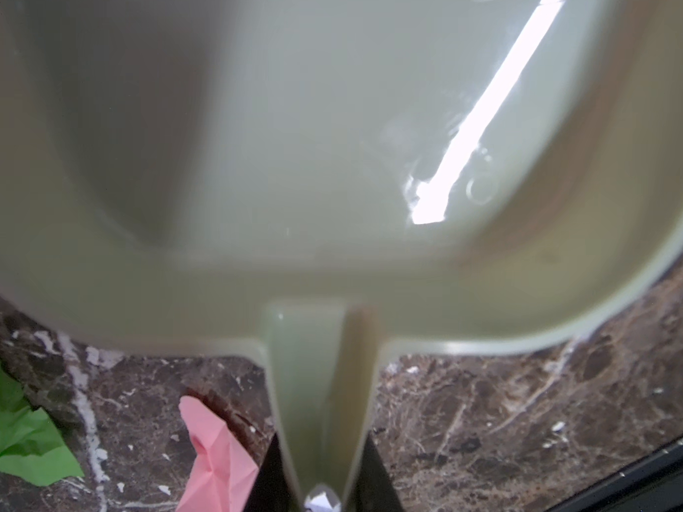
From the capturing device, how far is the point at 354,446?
72 mm

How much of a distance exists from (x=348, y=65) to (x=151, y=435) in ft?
0.52

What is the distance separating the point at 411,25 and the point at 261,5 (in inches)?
1.18

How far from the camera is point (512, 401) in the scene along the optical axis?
0.416 ft

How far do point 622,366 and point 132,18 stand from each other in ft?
0.54

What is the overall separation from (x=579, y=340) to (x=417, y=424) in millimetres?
63

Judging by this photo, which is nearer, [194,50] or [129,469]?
[194,50]

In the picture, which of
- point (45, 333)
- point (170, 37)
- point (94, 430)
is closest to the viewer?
point (170, 37)

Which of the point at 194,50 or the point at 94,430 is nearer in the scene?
the point at 194,50

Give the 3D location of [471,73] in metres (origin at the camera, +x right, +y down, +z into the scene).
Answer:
(0.027, -0.036, 0.071)

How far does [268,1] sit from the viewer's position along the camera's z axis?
0.07 metres

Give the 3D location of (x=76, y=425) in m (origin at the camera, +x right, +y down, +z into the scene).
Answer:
(-0.117, 0.070, 0.139)

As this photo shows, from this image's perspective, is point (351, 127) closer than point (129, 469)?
Yes

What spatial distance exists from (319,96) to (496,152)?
0.137 feet

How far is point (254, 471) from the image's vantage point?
138 millimetres

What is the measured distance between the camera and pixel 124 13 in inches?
2.53

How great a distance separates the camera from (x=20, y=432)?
127 mm

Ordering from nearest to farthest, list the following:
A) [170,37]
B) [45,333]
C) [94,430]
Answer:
[170,37], [45,333], [94,430]

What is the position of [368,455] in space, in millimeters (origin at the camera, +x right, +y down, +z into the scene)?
(6, 45, 81)

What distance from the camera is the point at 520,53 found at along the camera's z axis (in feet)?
0.23

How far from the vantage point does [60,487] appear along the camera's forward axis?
0.17m

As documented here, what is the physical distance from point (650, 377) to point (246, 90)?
0.15m

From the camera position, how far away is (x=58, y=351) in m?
0.12
